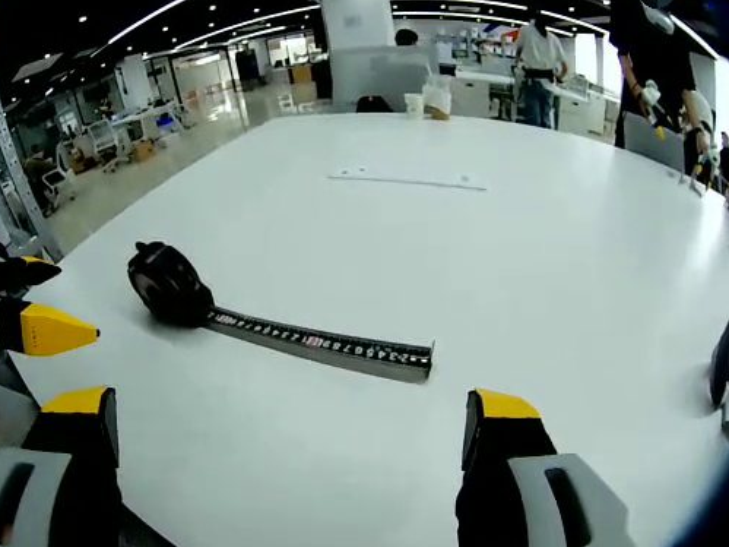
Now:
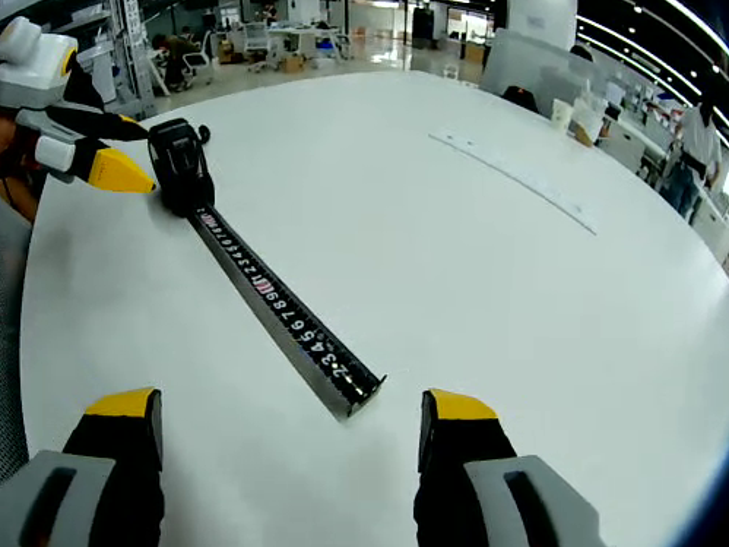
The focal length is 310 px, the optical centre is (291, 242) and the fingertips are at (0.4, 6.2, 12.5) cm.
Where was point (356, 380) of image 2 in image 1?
[419, 356]
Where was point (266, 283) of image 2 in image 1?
[314, 338]
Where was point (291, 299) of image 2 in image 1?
[340, 338]
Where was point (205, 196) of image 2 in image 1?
[206, 302]
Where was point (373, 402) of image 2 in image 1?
[431, 364]
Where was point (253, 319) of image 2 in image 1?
[320, 365]
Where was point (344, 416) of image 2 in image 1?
[422, 379]
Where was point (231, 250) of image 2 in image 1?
[267, 332]
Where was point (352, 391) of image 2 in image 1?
[420, 362]
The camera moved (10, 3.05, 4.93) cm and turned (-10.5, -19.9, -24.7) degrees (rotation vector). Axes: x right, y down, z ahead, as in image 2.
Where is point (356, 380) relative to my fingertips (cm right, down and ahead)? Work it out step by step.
Match in image 1: (419, 356)
Lens distortion: large, but it has little effect on this depth
Without the rotation = (419, 356) rotated by (10.5, 19.9, 24.7) degrees = (492, 384)
Parallax in x = 492 - 356 = 136 px
Pixels from centre = 492 - 291 = 201 px
Depth = (focal length · move right - pixels from centre · move ahead) / parallax = (310 · 10 - 201 · 4.93) / 136 = (3100 - 990.93) / 136 = 2109.07 / 136 = 15.5 cm
Right of the camera ≈ 3.5 cm
Down from the camera ≈ 7.6 cm
Offset = (right, down, depth) - fingertips = (3.5, 7.6, 15.5) - (0.4, 6.2, 12.5) = (3.1, 1.4, 3.0) cm
Between the fingers? no
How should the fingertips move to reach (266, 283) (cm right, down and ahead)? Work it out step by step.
Match in image 1: (314, 338)
Lens distortion: small
Without the rotation = (314, 338) rotated by (10.5, 19.9, 24.7) degrees = (390, 308)
Parallax in x = 390 - 266 = 124 px
Pixels from centre = 390 - 291 = 99 px
Depth = (focal length · move right - pixels from centre · move ahead) / parallax = (310 · 10 - 99 · 4.93) / 124 = (3100 - 488.07) / 124 = 2611.93 / 124 = 21.1 cm
Right of the camera = (x - centre x) · depth / focal length = (266 - 291) · 21.1 / 310 = -1.7 cm
Down from the camera = (y - centre y) · depth / focal length = (283 - 242) · 21.1 / 310 = 2.8 cm
Offset = (right, down, depth) - fingertips = (-1.7, 2.8, 21.1) - (0.4, 6.2, 12.5) = (-2.1, -3.4, 8.6) cm
Between the fingers? no
